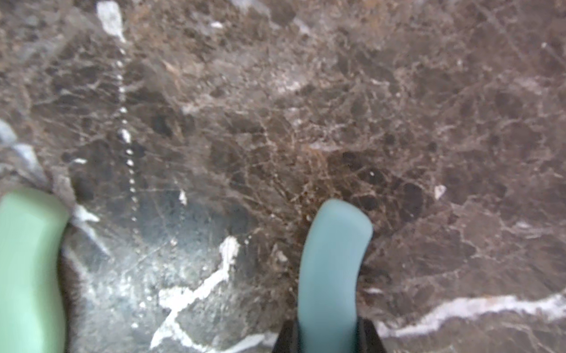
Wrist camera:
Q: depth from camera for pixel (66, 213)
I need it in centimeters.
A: 10.8
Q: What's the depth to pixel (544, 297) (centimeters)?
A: 11.0
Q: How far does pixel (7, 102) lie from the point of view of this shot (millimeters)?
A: 108
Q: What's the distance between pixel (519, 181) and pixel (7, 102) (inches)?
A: 7.0
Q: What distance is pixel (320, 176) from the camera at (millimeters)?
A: 106
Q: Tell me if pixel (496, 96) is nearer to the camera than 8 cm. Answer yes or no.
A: No
